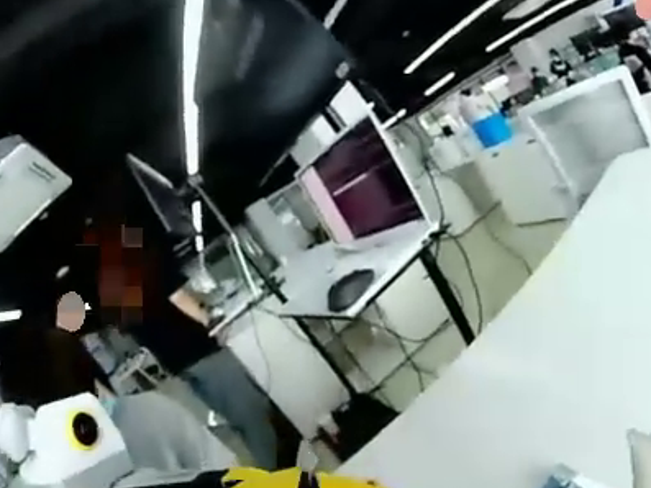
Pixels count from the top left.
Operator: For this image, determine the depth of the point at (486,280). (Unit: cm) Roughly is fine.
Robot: 232 cm
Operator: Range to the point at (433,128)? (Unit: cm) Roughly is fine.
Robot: 466 cm
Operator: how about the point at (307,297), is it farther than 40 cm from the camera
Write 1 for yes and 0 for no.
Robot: 1
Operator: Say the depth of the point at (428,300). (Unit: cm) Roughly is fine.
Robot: 206 cm
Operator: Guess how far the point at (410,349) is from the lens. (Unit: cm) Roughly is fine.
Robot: 199 cm
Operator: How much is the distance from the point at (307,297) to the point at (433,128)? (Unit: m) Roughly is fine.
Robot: 4.59 m
